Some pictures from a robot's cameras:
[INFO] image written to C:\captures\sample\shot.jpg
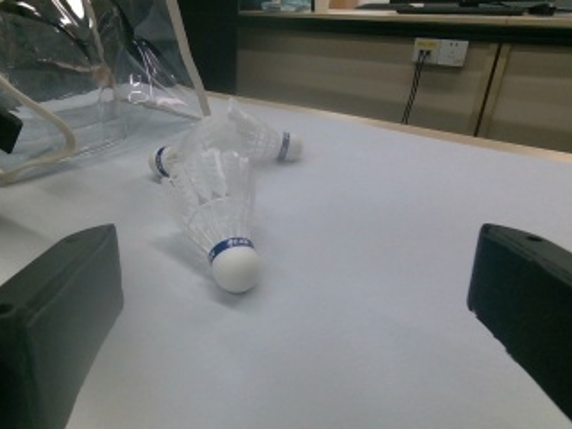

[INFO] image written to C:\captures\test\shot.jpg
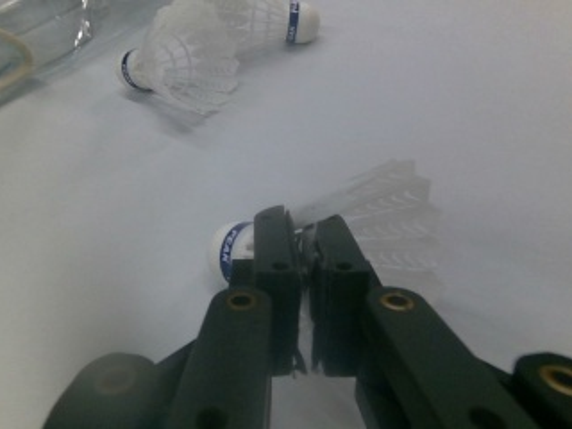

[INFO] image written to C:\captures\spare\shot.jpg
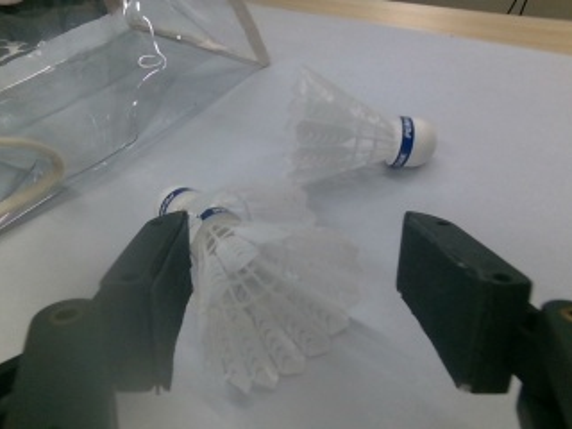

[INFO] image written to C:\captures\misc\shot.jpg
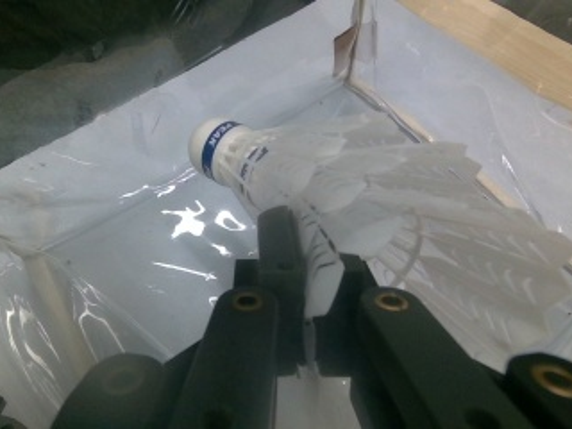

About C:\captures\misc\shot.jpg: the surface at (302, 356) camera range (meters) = 0.078
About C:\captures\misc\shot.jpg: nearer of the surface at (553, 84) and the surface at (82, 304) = surface at (82, 304)
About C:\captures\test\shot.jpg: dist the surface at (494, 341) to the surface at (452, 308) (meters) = 0.016
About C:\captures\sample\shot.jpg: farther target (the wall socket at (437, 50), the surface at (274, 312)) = wall socket at (437, 50)
